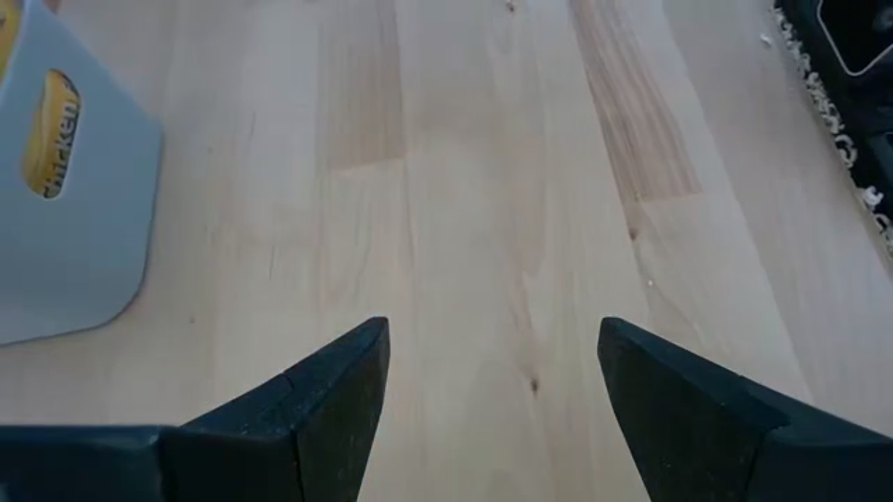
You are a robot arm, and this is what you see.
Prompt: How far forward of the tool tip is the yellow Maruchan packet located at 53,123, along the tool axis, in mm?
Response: 89 mm

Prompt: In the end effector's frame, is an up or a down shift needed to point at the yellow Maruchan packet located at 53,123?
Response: up

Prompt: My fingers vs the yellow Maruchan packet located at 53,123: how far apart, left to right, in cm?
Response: 16.9 cm left

